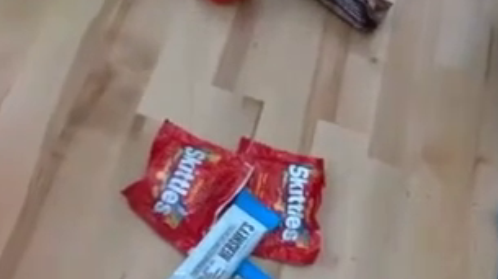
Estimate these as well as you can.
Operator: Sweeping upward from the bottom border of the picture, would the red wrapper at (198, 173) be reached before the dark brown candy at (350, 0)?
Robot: Yes
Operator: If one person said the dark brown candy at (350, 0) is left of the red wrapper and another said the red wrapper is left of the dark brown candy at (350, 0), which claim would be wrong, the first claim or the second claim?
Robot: The first claim
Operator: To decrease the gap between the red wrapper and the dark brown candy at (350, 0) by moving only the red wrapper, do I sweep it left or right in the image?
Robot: Right
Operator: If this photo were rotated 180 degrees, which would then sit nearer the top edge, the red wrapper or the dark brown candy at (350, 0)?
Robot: The red wrapper
